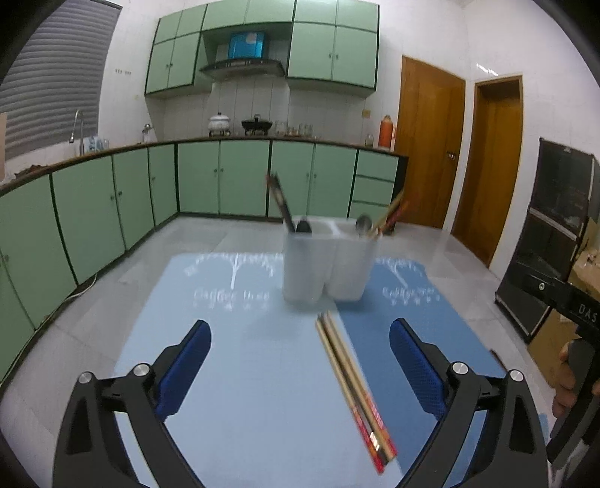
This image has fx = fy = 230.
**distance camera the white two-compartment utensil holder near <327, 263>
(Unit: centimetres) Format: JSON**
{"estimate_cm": 35.0}

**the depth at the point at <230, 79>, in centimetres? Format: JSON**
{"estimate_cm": 188.3}

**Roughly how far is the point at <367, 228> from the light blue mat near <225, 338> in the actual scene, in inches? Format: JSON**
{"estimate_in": 11.1}

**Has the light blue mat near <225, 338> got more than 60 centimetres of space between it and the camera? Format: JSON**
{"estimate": false}

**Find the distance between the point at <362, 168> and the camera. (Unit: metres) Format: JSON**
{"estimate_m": 1.823}

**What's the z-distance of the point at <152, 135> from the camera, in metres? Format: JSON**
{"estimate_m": 1.903}

